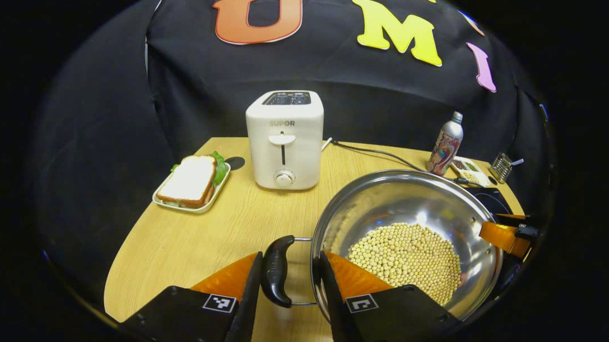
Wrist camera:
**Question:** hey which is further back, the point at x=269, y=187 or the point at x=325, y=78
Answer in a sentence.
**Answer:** Of the two, the point at x=269, y=187 and the point at x=325, y=78, the farther is the point at x=325, y=78.

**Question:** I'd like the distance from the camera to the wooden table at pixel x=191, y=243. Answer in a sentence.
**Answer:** Measured from the camera, the wooden table at pixel x=191, y=243 is 0.202 meters away.

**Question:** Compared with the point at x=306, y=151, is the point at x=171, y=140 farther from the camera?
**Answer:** Yep.

